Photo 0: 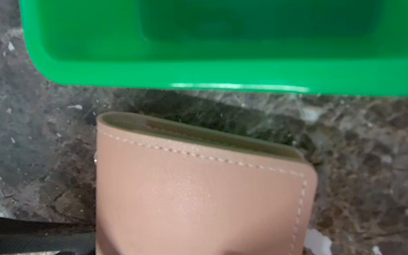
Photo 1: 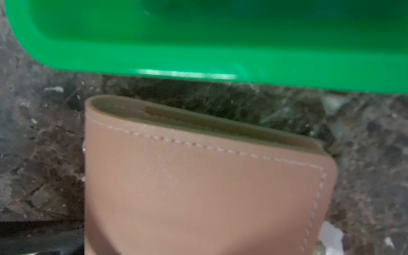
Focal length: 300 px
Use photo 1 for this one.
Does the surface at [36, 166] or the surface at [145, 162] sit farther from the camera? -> the surface at [36, 166]
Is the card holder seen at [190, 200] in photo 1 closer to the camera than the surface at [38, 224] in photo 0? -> yes
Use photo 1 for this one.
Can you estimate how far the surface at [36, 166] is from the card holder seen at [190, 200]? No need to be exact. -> 73 mm
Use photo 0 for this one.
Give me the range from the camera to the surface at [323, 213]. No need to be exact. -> 100 mm
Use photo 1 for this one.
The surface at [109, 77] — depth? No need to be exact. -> 104 mm
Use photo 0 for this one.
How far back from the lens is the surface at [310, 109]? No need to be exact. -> 96 mm
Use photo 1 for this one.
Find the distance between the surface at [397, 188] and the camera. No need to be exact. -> 91 mm
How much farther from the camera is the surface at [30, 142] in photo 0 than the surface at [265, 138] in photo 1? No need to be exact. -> 50 mm
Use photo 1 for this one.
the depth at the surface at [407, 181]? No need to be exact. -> 90 mm
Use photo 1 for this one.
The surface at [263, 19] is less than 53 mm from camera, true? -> no
